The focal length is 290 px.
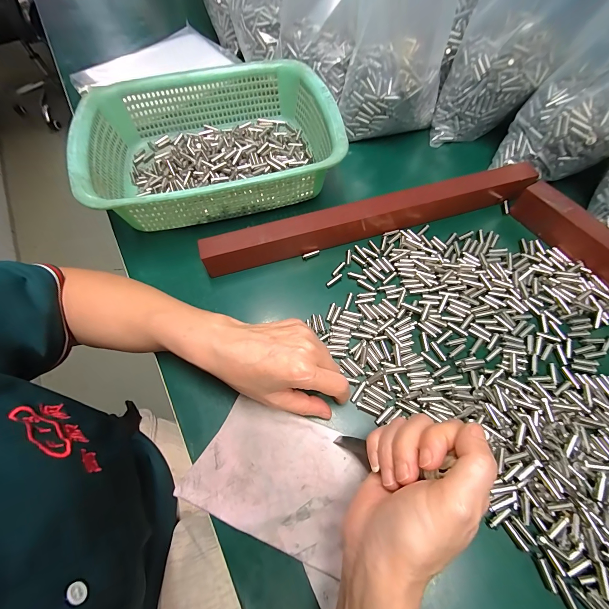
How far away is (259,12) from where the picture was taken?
1.481 ft

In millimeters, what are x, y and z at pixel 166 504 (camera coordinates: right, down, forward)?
(-166, 239, 346)

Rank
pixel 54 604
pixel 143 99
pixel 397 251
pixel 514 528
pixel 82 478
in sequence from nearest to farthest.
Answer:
pixel 54 604
pixel 82 478
pixel 514 528
pixel 397 251
pixel 143 99

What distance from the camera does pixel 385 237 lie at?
0.34 meters

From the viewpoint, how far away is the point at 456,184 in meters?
0.34

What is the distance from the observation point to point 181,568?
11.47 inches

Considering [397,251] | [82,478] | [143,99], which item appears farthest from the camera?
[143,99]

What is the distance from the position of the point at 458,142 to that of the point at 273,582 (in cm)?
55.4

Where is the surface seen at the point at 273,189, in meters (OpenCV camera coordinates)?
(-0.035, -0.131, 0.328)

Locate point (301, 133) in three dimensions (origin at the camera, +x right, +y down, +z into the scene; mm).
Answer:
(-5, -249, 420)

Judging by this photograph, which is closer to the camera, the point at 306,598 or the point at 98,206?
the point at 306,598

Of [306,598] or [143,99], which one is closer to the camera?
[306,598]

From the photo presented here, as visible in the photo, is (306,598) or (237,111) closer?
(306,598)

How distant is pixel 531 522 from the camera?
217 millimetres

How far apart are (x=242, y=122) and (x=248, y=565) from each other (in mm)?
524

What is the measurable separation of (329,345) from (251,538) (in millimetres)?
165

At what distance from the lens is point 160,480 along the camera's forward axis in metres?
0.36

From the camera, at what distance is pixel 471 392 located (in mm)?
255

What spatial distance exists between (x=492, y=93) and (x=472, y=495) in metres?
0.45

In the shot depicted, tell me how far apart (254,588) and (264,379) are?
146mm

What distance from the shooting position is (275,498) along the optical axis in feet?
0.75

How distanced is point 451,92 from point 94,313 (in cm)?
50.9

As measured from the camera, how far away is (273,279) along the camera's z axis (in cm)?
32.7
